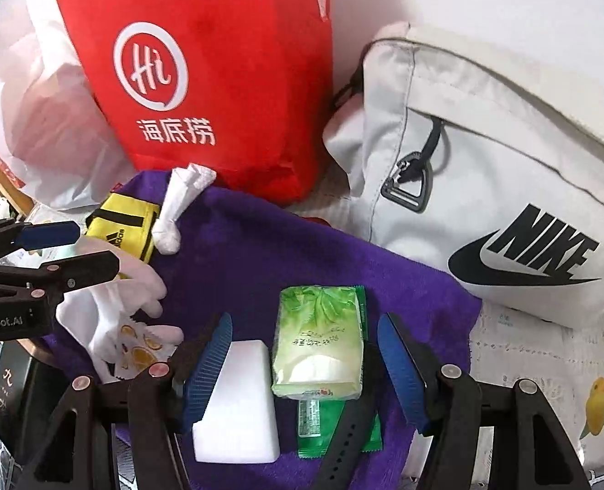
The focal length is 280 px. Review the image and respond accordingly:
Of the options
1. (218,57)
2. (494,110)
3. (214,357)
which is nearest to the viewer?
(214,357)

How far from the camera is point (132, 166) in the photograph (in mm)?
319

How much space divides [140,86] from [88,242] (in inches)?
5.59

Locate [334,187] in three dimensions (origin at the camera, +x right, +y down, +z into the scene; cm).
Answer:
(3.4, -6.0, 28.7)

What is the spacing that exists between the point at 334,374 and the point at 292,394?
2.7 cm

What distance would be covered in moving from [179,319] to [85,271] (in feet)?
0.334

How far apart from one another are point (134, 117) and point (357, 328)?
0.270m

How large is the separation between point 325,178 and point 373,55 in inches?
5.88

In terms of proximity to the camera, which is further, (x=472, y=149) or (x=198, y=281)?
(x=198, y=281)

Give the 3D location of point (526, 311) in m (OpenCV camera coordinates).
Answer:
(0.193, 0.058, 0.180)

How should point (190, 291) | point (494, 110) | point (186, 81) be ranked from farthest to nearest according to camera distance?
point (190, 291) → point (186, 81) → point (494, 110)

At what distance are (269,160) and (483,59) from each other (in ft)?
0.575

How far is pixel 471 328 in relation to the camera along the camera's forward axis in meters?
0.183

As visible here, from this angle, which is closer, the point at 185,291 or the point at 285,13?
the point at 285,13

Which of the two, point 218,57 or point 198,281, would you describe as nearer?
point 218,57

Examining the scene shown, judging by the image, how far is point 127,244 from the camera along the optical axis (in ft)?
0.769

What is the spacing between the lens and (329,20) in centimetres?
18.6

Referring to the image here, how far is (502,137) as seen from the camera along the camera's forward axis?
0.427 ft

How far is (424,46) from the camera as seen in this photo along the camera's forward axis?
0.132m

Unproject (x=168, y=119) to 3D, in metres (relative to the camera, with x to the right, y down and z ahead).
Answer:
(-0.117, -0.109, 0.208)

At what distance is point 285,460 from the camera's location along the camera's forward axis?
0.146 metres

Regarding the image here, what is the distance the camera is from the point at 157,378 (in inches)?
2.66

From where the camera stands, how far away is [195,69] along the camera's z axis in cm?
15.9
